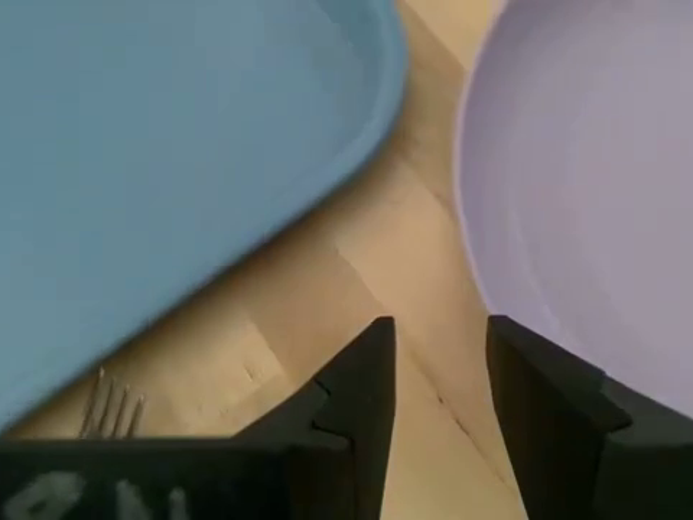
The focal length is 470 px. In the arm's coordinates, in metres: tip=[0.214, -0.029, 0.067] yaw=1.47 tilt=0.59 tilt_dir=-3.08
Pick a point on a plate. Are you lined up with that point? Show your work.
Plate: at (663, 188)
Where the gripper would land: (450, 349)
Offset right in the picture ≈ 0.093 m
Offset up in the picture ≈ 0.067 m
Picture right, in the arm's axes = (cos(yaw), sin(yaw)) = (cos(1.47), sin(1.47)) = (0.101, 0.995)
Picture up, in the arm's axes = (-sin(yaw), cos(yaw)) = (-0.995, 0.101)
Move = offset right · picture right + offset up · picture up = 0.093 · (0.101, 0.995) + 0.067 · (-0.995, 0.101) = (-0.057, 0.099) m
Goal = tip + move = (0.214, -0.029) + (-0.057, 0.099) = (0.157, 0.070) m
Length of the move = √((-0.057)² + 0.099²) = 0.114 m
Lined up (within 0.02 m)? 0.114 ≥ 0.02, so no
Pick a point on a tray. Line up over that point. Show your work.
Tray: at (130, 172)
Where the gripper would land: (450, 349)
Offset right in the picture ≈ -0.145 m
Offset up in the picture ≈ 0.080 m
Picture right, in the arm's axes = (cos(yaw), sin(yaw)) = (cos(1.47), sin(1.47)) = (0.101, 0.995)
Picture up, in the arm's axes = (-sin(yaw), cos(yaw)) = (-0.995, 0.101)
Move = offset right · picture right + offset up · picture up = -0.145 · (0.101, 0.995) + 0.080 · (-0.995, 0.101) = (-0.094, -0.136) m
Goal = tip + move = (0.214, -0.029) + (-0.094, -0.136) = (0.120, -0.165) m
Length of the move = √((-0.094)² + (-0.136)²) = 0.165 m
Lined up before moving (within 0.02 m)? 0.165 ≥ 0.02, so no
